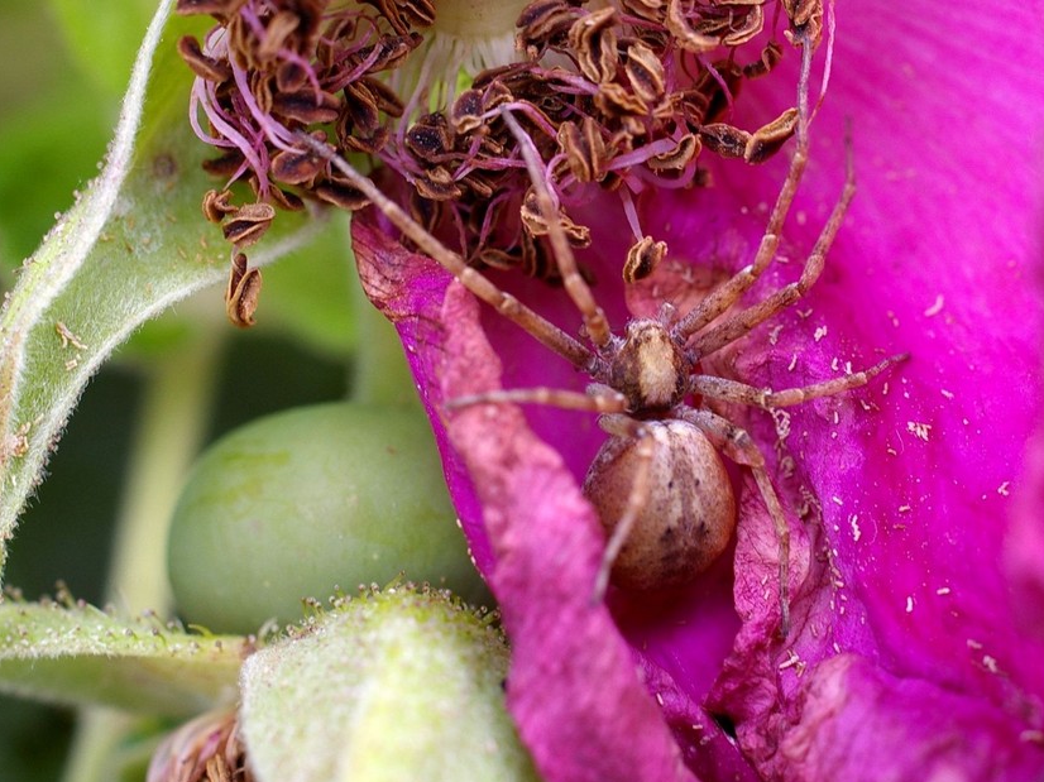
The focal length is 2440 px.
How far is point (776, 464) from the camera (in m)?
0.09
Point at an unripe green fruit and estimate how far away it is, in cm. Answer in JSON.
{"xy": [312, 517], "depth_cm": 9.0}
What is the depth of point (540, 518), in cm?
7.6
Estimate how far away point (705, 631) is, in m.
0.09
